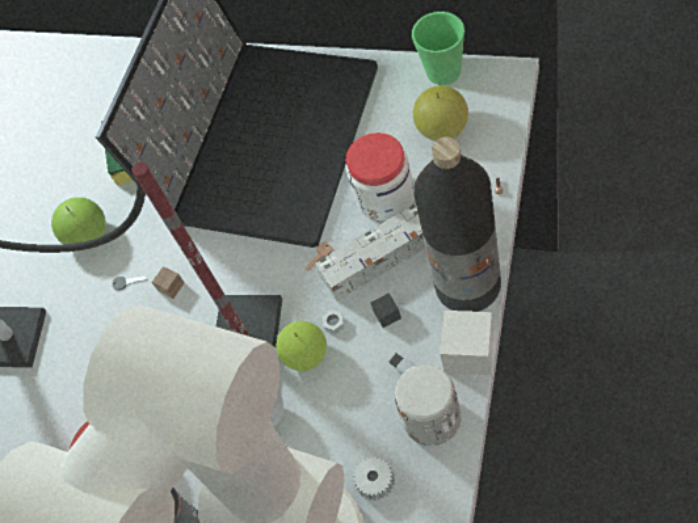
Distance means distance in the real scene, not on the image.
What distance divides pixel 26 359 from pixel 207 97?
45.1 cm

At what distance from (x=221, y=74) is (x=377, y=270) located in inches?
16.19

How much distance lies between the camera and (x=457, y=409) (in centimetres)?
126.2

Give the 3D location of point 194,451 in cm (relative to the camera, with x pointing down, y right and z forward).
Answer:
(14.4, -11.6, 81.2)

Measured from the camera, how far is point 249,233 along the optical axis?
4.875ft

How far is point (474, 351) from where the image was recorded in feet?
4.229

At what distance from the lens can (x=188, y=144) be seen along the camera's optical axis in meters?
1.535

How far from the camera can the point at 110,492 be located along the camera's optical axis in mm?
817

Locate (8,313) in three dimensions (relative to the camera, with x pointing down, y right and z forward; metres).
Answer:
(0.072, -0.466, 1.486)

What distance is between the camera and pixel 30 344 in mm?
1456

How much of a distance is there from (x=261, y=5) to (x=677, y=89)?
1147 mm

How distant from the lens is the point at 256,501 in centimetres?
100.2

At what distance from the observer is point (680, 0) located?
2617mm

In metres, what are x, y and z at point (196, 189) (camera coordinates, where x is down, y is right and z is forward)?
(-0.103, -0.218, 1.536)

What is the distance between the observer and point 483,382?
1.331 metres
